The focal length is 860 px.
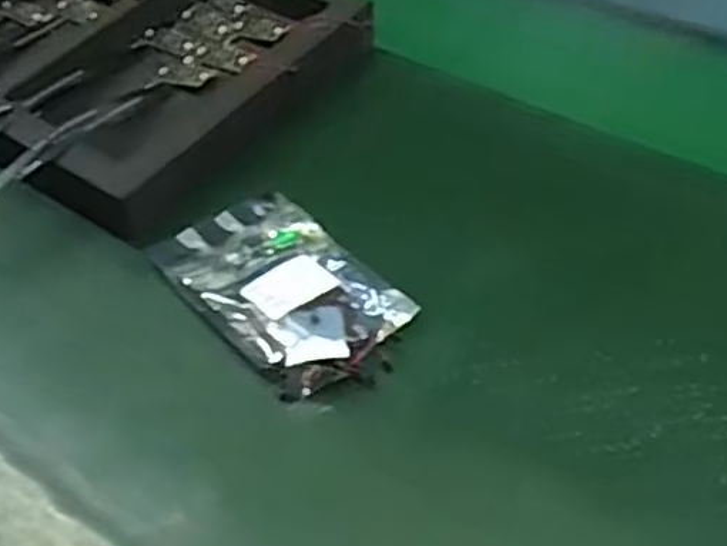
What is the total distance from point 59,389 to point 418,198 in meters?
0.23

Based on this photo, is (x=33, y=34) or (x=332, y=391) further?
(x=33, y=34)

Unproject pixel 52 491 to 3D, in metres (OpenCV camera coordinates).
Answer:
(-0.134, 0.094, 0.349)

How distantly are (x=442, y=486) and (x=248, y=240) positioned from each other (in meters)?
0.17

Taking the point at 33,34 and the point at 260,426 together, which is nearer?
the point at 260,426

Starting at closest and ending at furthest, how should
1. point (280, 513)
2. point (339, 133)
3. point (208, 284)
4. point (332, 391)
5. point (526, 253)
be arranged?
1. point (280, 513)
2. point (332, 391)
3. point (208, 284)
4. point (526, 253)
5. point (339, 133)

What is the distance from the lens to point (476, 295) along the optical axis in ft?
1.41

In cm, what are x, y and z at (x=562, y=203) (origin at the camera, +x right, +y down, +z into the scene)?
(10.9, -3.7, 49.8)

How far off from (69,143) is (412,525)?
0.28 m

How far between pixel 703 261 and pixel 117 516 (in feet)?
1.04

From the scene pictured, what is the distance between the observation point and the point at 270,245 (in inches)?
17.56

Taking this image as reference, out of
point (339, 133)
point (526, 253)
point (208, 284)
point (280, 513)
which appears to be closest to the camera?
point (280, 513)

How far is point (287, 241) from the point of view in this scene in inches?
17.61

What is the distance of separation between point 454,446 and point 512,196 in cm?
17.9

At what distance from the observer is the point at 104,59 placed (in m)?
0.54

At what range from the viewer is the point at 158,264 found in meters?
0.43

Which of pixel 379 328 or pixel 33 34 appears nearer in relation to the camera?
pixel 379 328

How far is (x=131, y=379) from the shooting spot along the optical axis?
1.275 feet

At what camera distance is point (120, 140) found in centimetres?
47.3

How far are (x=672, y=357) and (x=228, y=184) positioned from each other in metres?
0.24

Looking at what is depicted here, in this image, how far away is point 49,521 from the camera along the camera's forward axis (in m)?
0.34

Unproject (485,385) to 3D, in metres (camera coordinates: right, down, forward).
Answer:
(0.054, 0.052, 0.392)

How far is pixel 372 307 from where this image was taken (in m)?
0.41
